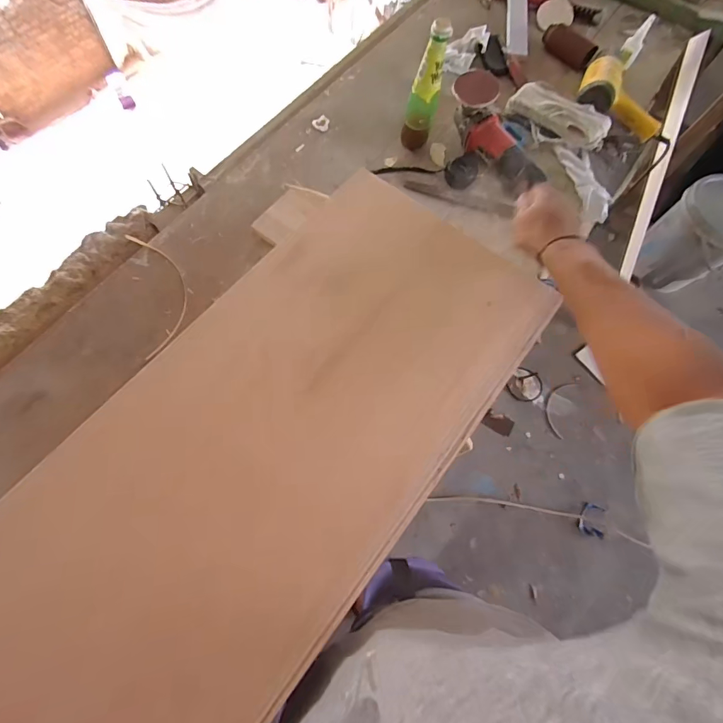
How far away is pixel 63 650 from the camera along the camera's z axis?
33.2 cm

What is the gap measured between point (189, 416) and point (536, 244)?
440mm

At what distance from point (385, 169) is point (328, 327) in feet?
1.633

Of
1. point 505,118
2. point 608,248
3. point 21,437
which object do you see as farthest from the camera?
point 608,248

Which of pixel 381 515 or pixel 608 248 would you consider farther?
pixel 608 248

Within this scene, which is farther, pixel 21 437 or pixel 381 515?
pixel 21 437

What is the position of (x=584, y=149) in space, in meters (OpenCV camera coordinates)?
(0.462, -0.442, 0.829)

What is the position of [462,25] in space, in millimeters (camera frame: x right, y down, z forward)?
(259, -874, 1012)

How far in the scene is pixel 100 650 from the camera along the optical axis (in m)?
0.338

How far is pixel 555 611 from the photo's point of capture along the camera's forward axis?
1255mm

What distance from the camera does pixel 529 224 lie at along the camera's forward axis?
471mm

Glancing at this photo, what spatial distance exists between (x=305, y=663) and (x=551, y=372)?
138.3 centimetres

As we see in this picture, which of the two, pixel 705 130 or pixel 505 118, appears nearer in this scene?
pixel 505 118

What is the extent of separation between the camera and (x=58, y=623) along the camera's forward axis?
0.336 meters

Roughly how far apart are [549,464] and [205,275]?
52.85 inches

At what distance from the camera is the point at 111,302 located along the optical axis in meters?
0.613

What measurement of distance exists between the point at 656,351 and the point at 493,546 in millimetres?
1147

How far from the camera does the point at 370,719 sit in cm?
24.6

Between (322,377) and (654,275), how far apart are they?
1.737 metres

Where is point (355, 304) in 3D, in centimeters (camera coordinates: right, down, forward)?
(-0.8, -7.0, 47.7)

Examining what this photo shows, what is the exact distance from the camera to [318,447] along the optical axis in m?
0.399

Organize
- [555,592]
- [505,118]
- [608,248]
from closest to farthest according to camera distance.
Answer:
[505,118] → [555,592] → [608,248]

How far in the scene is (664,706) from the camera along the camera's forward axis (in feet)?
0.521
